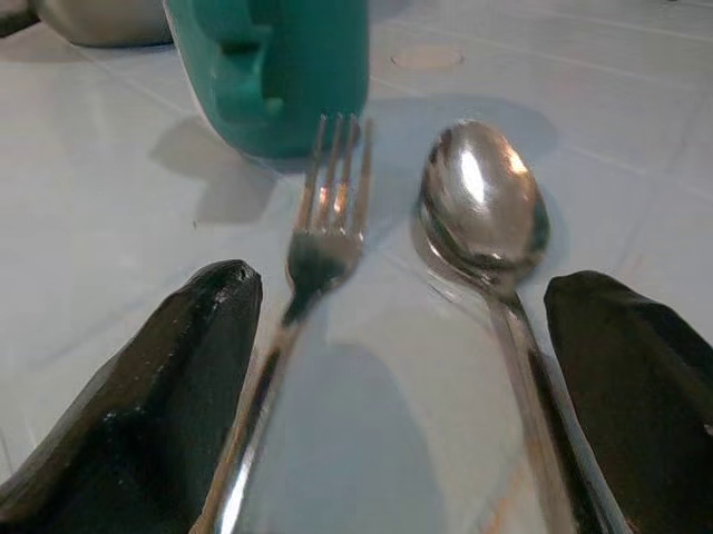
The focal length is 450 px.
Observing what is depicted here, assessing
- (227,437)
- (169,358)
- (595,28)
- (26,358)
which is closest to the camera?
(169,358)

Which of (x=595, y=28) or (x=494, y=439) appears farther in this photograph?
(x=595, y=28)

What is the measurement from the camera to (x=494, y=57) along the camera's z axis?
11.76 inches

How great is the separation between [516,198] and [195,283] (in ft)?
0.33

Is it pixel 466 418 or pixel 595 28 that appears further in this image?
pixel 595 28

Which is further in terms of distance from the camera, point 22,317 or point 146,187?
point 146,187

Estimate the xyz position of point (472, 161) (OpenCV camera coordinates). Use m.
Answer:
(0.038, -0.032, 0.146)

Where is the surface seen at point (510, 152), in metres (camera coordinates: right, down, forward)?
(0.052, -0.036, 0.152)

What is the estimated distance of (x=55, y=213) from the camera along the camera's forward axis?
0.18 m

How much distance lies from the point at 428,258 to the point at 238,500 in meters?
0.09

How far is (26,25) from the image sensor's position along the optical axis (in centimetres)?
44.4

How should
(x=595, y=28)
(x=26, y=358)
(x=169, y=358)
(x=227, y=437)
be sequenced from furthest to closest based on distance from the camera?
(x=595, y=28)
(x=26, y=358)
(x=227, y=437)
(x=169, y=358)

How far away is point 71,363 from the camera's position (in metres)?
0.12

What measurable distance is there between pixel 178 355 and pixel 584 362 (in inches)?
2.84

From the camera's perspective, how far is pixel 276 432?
0.10 metres

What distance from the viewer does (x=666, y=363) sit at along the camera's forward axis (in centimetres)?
6.4

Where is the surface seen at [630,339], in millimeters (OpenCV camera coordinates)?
(44, 13, 72)

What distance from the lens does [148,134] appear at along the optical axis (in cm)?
23.4

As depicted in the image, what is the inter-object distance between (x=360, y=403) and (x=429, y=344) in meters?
0.03

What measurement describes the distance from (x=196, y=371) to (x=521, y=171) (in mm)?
121

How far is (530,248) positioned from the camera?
0.13m

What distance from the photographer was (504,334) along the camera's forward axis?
12.1 cm

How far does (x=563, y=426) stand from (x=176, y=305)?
0.280 ft
